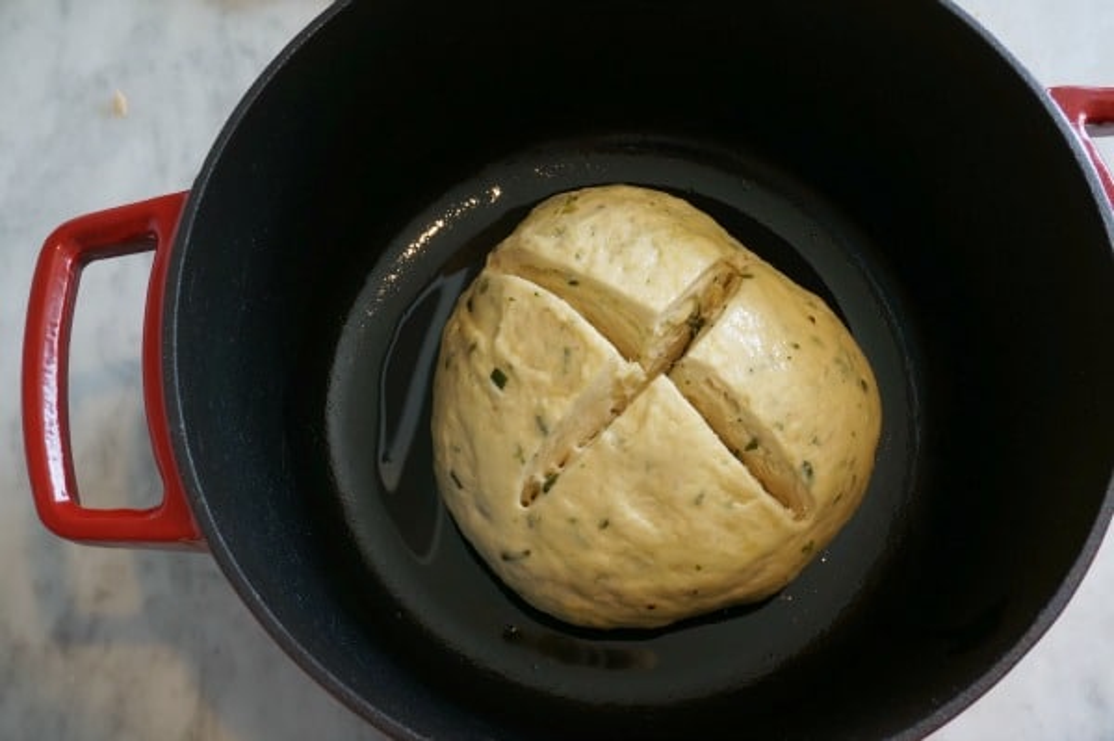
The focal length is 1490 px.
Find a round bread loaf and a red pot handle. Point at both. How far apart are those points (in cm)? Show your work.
Round bread loaf: at (645, 413), depth ~ 48.8 cm
Red pot handle: at (56, 379), depth ~ 47.0 cm
Difference across the image ~ 18.7 cm
Depth difference = 48.8 - 47.0 = 1.8 cm
Distance = sqrt(difference across the image**2 + depth difference**2) = sqrt(18.7**2 + 1.8**2) = 18.8 cm
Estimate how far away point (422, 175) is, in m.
0.580
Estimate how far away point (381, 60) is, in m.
0.515
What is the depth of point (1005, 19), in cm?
59.4
